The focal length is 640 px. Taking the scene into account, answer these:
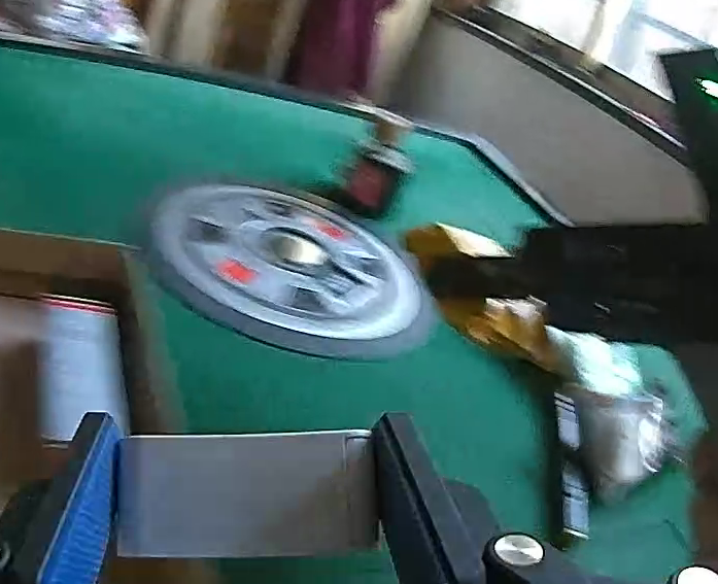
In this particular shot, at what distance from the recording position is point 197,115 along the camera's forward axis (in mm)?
633

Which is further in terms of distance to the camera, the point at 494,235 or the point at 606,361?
the point at 494,235

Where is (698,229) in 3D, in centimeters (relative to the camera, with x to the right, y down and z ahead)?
(10.9, -1.8, 18.0)

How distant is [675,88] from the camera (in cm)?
20.6

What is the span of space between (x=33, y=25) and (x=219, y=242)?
1691 millimetres

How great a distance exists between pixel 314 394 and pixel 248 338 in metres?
0.05

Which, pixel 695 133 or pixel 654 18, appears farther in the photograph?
pixel 654 18

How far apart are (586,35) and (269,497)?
207.7 centimetres

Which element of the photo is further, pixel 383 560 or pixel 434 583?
pixel 383 560

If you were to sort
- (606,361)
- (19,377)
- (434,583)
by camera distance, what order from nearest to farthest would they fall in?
(434,583), (19,377), (606,361)

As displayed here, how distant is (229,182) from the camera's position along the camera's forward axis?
1.711 ft

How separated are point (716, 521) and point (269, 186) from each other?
1.473 ft

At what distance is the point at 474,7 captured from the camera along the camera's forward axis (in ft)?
7.03

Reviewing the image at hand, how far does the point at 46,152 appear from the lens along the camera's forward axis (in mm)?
449

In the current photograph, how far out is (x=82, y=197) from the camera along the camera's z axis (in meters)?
0.41

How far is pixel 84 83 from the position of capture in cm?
60.3

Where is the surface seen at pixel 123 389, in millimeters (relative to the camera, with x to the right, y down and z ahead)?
(-101, 43, 259)

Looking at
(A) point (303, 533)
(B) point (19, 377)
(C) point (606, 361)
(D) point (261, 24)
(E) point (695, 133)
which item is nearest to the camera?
(A) point (303, 533)

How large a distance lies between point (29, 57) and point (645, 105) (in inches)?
59.15

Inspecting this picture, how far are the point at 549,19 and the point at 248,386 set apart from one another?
6.812 feet

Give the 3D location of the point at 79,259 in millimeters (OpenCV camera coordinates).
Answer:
(-144, -17, 306)

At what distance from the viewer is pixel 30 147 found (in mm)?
445

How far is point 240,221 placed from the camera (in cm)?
46.9
